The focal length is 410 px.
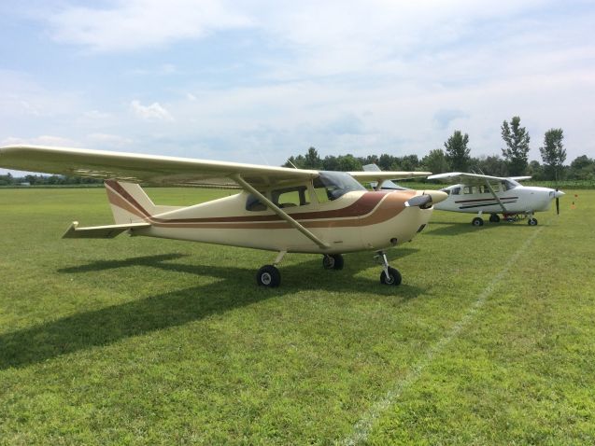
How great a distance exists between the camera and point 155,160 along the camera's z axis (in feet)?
18.3

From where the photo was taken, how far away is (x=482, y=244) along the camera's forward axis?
12407 millimetres

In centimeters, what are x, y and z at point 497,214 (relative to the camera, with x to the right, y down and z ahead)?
(971, -43, 1988)

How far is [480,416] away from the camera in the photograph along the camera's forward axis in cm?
329

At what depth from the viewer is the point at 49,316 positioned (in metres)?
6.15

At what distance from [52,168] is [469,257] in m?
9.25

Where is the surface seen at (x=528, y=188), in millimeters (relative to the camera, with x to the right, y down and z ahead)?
(10544, -1599, 18706)

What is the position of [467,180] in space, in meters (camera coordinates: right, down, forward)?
(7.91, -1.97, 19.04)

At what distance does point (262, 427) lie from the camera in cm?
319

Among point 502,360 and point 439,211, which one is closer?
point 502,360

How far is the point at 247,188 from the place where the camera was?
7259 millimetres

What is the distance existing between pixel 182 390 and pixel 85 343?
6.35 feet

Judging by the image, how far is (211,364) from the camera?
4349 mm

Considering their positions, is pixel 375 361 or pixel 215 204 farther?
pixel 215 204

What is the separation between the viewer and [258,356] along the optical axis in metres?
4.51

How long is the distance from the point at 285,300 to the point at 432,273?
3.55m

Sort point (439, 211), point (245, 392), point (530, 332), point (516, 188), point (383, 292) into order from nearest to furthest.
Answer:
point (245, 392), point (530, 332), point (383, 292), point (516, 188), point (439, 211)

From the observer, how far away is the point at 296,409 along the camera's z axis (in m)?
3.43

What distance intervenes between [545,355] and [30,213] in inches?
1226

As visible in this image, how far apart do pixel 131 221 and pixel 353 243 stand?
582 cm

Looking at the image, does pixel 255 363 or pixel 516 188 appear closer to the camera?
pixel 255 363

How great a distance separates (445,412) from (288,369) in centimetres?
156

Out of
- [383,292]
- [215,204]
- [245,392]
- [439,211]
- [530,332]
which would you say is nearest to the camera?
[245,392]
